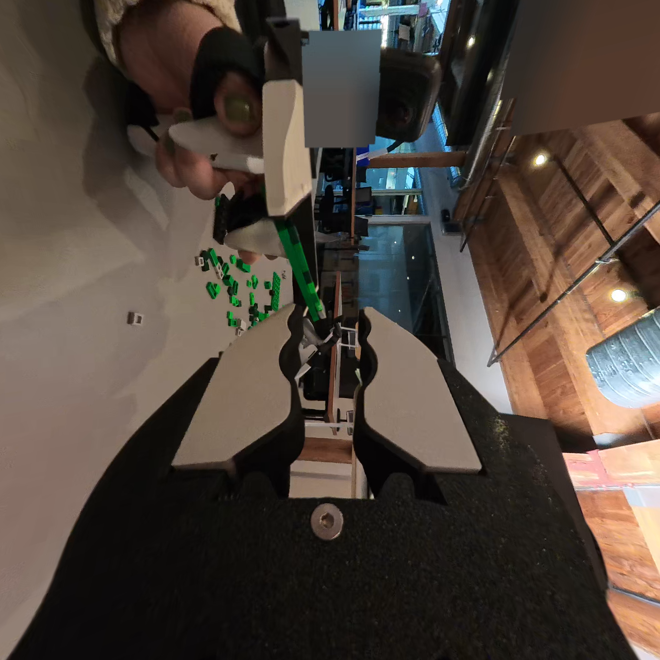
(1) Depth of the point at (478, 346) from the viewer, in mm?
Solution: Its depth is about 4338 millimeters.
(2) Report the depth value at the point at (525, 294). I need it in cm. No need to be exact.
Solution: It's 419 centimeters away.
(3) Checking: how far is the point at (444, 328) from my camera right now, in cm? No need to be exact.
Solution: Estimated at 467 centimeters.
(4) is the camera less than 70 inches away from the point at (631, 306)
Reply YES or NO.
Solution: NO
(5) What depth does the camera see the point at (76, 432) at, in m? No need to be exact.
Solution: Maybe 0.15 meters.
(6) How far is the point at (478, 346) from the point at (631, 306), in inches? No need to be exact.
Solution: That's roughly 73 inches.
